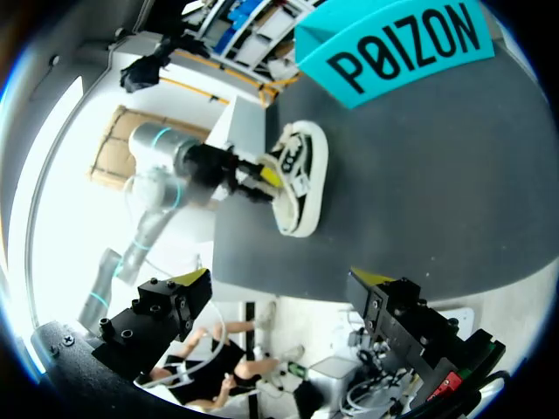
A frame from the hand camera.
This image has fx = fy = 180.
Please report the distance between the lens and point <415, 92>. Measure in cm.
approx. 21.2 centimetres
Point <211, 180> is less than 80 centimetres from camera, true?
yes
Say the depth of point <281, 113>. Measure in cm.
approx. 56.9 centimetres
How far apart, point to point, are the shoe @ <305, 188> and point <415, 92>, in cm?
approx. 28.0 centimetres
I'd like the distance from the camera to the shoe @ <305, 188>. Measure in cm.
approx. 33.4 centimetres
